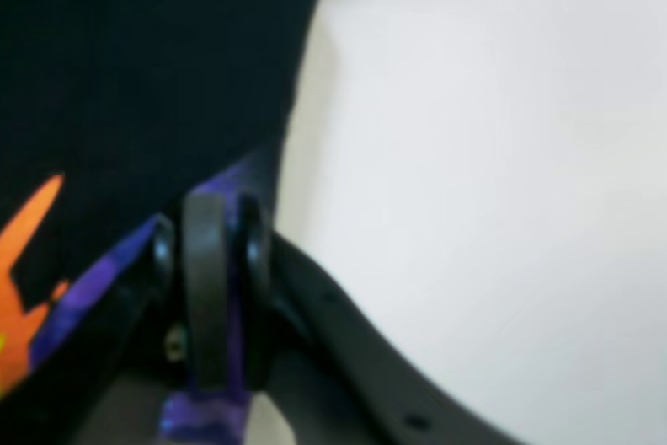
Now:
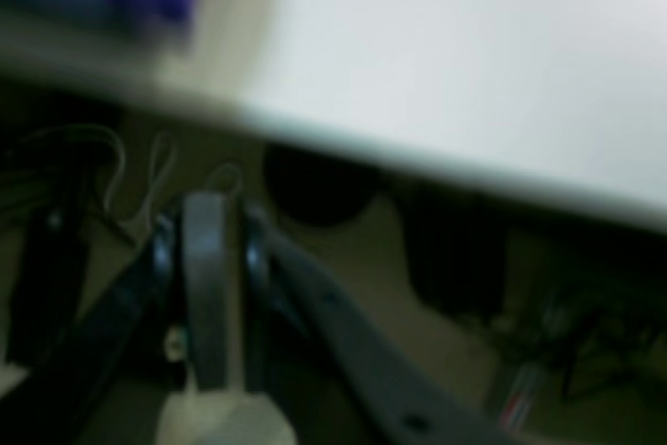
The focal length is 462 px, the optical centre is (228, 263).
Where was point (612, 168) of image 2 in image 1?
out of view
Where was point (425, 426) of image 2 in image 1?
on the gripper
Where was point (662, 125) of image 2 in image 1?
out of view
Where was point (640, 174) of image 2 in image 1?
out of view
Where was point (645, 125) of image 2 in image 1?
out of view
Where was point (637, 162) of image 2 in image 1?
out of view
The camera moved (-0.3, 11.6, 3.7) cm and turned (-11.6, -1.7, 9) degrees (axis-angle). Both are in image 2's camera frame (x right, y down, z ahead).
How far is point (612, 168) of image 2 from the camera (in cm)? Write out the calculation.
In image 1: out of view, so can't triangulate
Depth by eye ≈ 15.8 cm
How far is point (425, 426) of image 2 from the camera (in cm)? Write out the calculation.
In image 1: it moves with the camera, so can't triangulate
Depth by eye ≈ 5.3 cm
